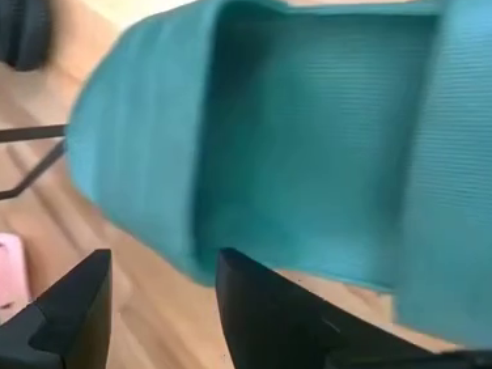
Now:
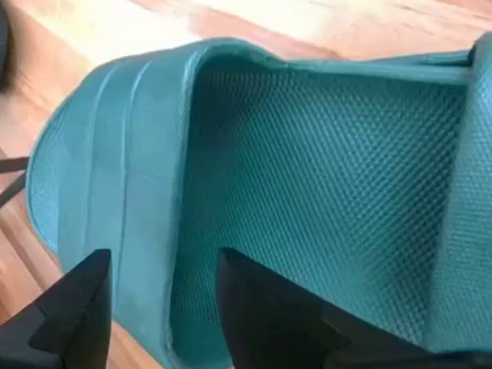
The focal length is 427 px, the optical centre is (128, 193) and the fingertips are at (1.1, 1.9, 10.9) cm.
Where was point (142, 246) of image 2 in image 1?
[167, 184]
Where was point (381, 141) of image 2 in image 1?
[377, 73]
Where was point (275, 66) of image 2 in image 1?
[285, 10]
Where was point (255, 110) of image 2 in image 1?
[269, 53]
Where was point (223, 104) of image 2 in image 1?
[240, 50]
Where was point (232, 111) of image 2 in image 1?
[248, 57]
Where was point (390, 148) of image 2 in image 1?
[385, 78]
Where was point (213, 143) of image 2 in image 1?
[232, 86]
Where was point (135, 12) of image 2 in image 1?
out of view
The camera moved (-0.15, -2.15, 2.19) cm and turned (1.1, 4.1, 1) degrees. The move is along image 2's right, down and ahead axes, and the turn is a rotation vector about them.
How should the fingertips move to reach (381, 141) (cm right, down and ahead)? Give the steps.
Same point in image 1: (377, 73)
Lens distortion: small
With the camera's turn undone = (377, 73) rotated by (-1.1, -4.1, -1) degrees = (335, 82)
Disparity in y = 82 - 141 = -59 px
Pixels from centre = 82 - 193 = -111 px
Depth = (focal length * move down - pixels from centre * move ahead) / disparity = (427 * (-2.15) - (-111) * 2.19) / (-59) = (-918.05 - (-243.09)) / (-59) = -674.96 / (-59) = 11.4 cm
Right of the camera = (x - centre x) * depth / focal length = (381 - 128) * 11.4 / 427 = 6.8 cm
Down from the camera = (y - centre y) * depth / focal length = (141 - 193) * 11.4 / 427 = -1.4 cm
From the fingertips = (right, down, depth) - fingertips = (6.8, -1.4, 11.4) - (1.1, 1.9, 10.9) = (5.7, -3.3, 0.5) cm
Between the fingers? no
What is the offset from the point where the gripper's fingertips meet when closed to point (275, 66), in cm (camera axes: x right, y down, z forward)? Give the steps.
Same point in image 1: (285, 10)
Lens distortion: small
With the camera's turn undone = (285, 10) rotated by (-1.1, -4.1, -1) degrees = (247, 21)
Disparity in y = 21 - 66 = -45 px
Pixels from centre = 21 - 193 = -172 px
Depth = (focal length * move down - pixels from centre * move ahead) / disparity = (427 * (-2.15) - (-172) * 2.19) / (-45) = (-918.05 - (-376.68)) / (-45) = -541.37 / (-45) = 12.0 cm
Right of the camera = (x - centre x) * depth / focal length = (275 - 128) * 12.0 / 427 = 4.1 cm
Down from the camera = (y - centre y) * depth / focal length = (66 - 193) * 12.0 / 427 = -3.6 cm
From the fingertips = (right, down, depth) - fingertips = (4.1, -3.6, 12.0) - (1.1, 1.9, 10.9) = (3.0, -5.5, 1.1) cm
Between the fingers? no
